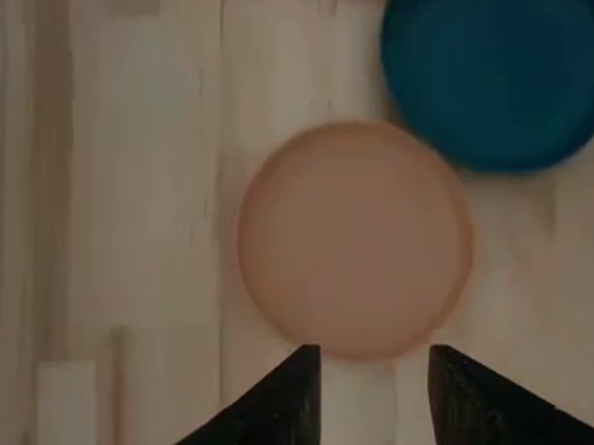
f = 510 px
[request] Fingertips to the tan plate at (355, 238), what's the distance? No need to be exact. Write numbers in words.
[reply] thirty centimetres
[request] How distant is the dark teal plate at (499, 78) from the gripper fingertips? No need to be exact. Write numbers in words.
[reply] thirty-eight centimetres
